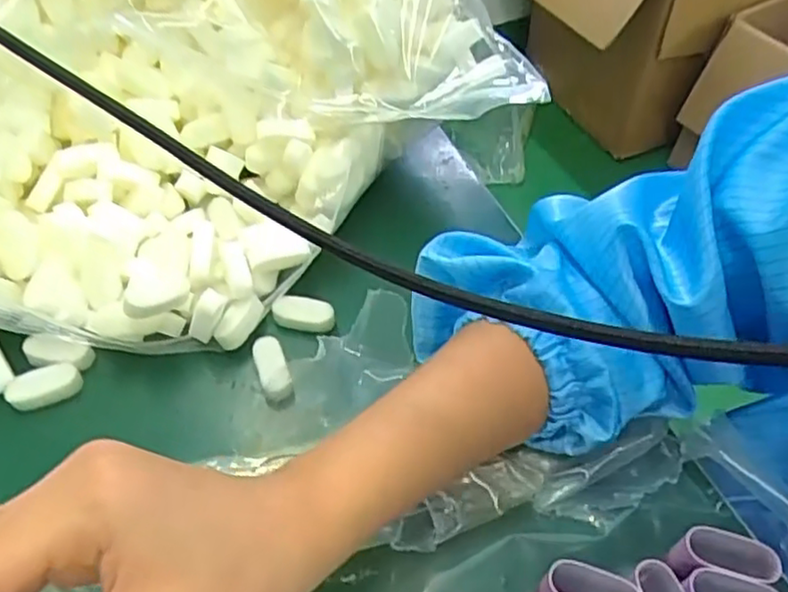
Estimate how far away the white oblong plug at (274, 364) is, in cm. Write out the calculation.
Endpoints: (261, 336), (281, 399)
Physical span ≈ 3.4 cm
Span in the image = √((281 − 261)² + (399 − 336)²) = 66 px
Focal length ≈ 670 px
Depth = focal length × physical span ÷ span in the image = 670 × 3.4 ÷ 66 = 34.5 cm
